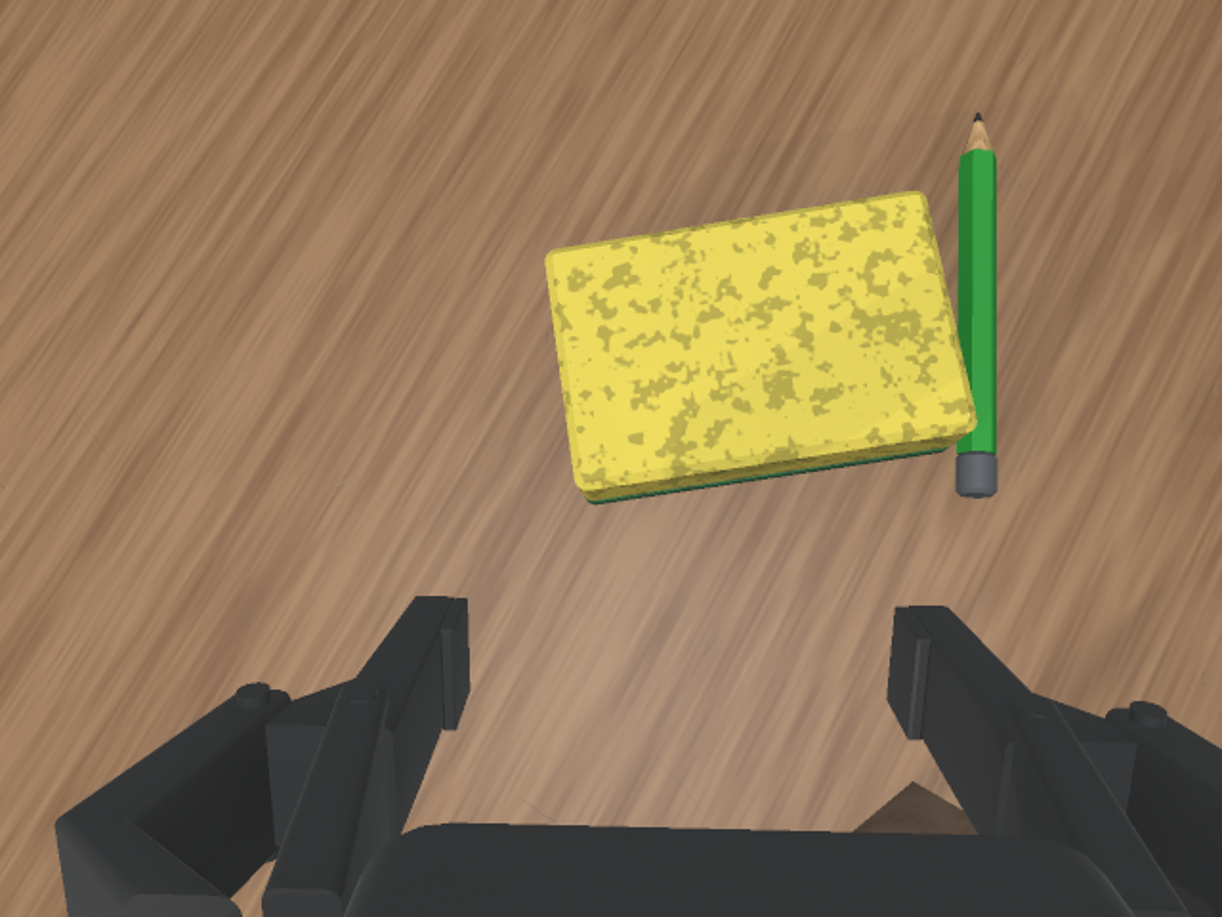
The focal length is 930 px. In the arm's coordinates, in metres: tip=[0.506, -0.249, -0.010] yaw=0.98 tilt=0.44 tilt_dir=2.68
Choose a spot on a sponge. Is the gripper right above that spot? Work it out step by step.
Sponge: pixel (757, 348)
Spot straight below the gripper: (679, 647)
Offset right in the image ≈ 0.016 m
Offset up in the image ≈ 0.065 m
Image right, in the arm's axes = (cos(yaw), sin(yaw)) = (cos(0.98), sin(0.98)) = (0.557, 0.830)
Image up, in the arm's axes = (-sin(yaw), cos(yaw)) = (-0.830, 0.557)
Move = offset right × image right + offset up × image up = 0.016 × (0.557, 0.830) + 0.065 × (-0.830, 0.557) = (-0.045, 0.049) m
New position = tip + move = (0.506, -0.249) + (-0.045, 0.049) = (0.461, -0.200) m
Distance to move = √((-0.045)² + 0.049²) = 0.067 m
Lined up (within 0.02 m)? 0.067 ≥ 0.02, so no
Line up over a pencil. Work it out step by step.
Pencil: pixel (978, 310)
Spot straight below the gripper: (679, 647)
Offset right in the image ≈ 0.071 m
Offset up in the image ≈ 0.080 m
Image right, in the arm's axes = (cos(yaw), sin(yaw)) = (cos(0.98), sin(0.98)) = (0.557, 0.830)
Image up, in the arm's axes = (-sin(yaw), cos(yaw)) = (-0.830, 0.557)
Move = offset right × image right + offset up × image up = 0.071 × (0.557, 0.830) + 0.080 × (-0.830, 0.557) = (-0.027, 0.103) m
New position = tip + move = (0.506, -0.249) + (-0.027, 0.103) = (0.479, -0.146) m
Distance to move = √((-0.027)² + 0.103²) = 0.106 m
Lined up before moving (within 0.02 m)? 0.106 ≥ 0.02, so no
